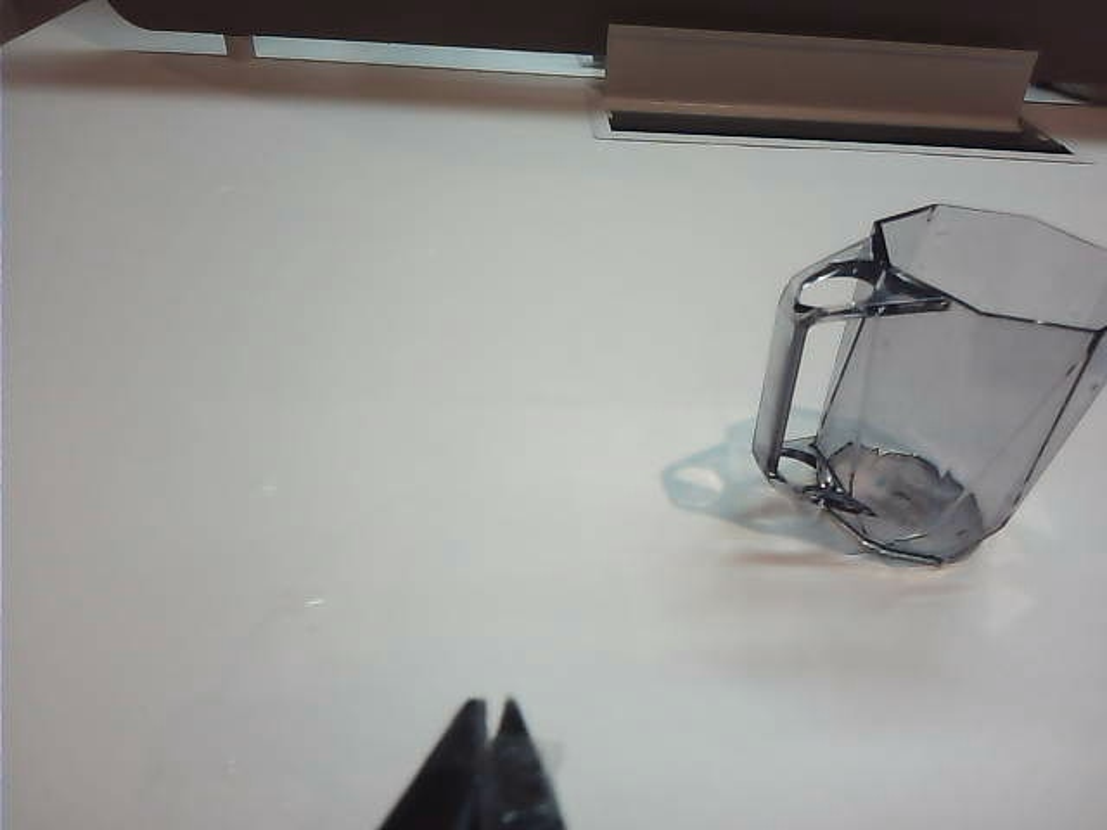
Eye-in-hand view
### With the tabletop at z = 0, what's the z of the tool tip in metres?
The drop is 0.118 m.

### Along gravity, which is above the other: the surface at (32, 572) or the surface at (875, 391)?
The surface at (875, 391) is higher.

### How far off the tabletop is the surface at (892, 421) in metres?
It's 0.056 m up.

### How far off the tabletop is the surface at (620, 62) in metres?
Its height is 0.029 m.

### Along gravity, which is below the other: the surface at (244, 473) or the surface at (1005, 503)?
It's the surface at (244, 473).

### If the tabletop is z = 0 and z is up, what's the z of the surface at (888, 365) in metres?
Its height is 0.075 m.

